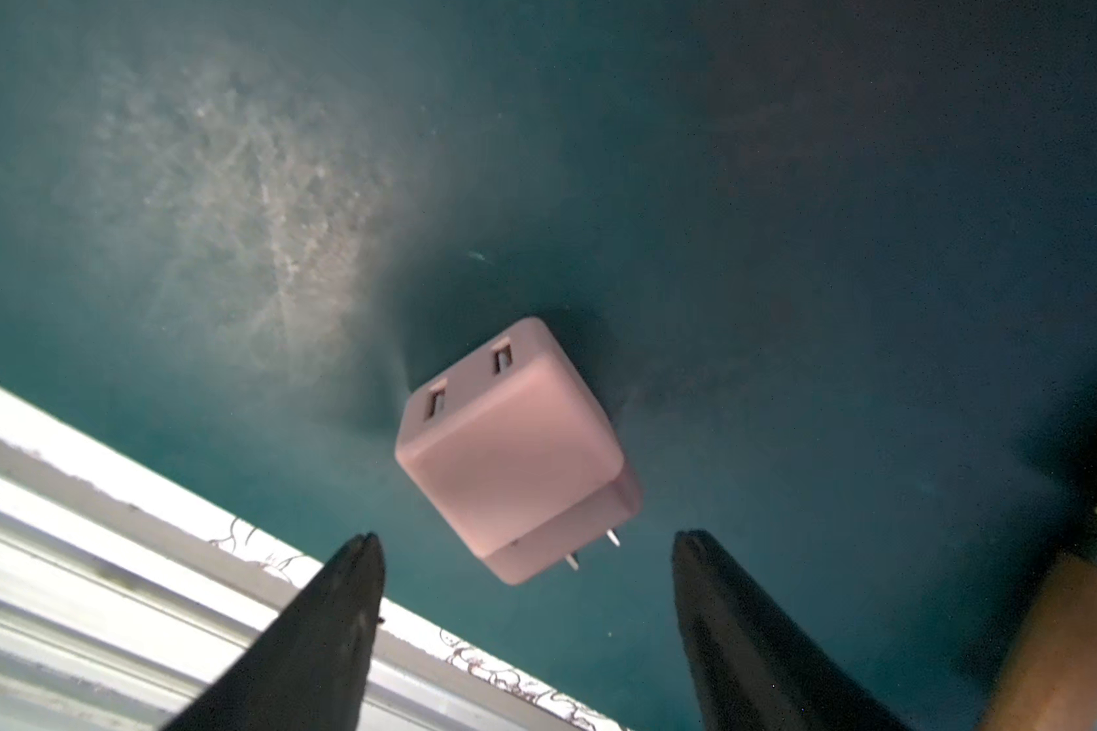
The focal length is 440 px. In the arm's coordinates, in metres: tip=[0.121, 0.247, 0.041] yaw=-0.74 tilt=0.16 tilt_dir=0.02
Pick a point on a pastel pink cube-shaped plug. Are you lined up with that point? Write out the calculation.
Pastel pink cube-shaped plug: pixel (507, 446)
Where the gripper would land: (513, 549)
Offset right in the image ≈ -0.002 m
Offset up in the image ≈ 0.027 m
Image right, in the arm's axes = (cos(yaw), sin(yaw)) = (cos(-0.74), sin(-0.74)) = (0.738, -0.674)
Image up, in the arm's axes = (-sin(yaw), cos(yaw)) = (0.674, 0.738)
Move = offset right × image right + offset up × image up = -0.002 × (0.738, -0.674) + 0.027 × (0.674, 0.738) = (0.017, 0.021) m
Goal = tip + move = (0.121, 0.247) + (0.017, 0.021) = (0.138, 0.268) m
Length of the move = √(0.017² + 0.021²) = 0.027 m
Lined up (within 0.02 m)? 0.027 ≥ 0.02, so no
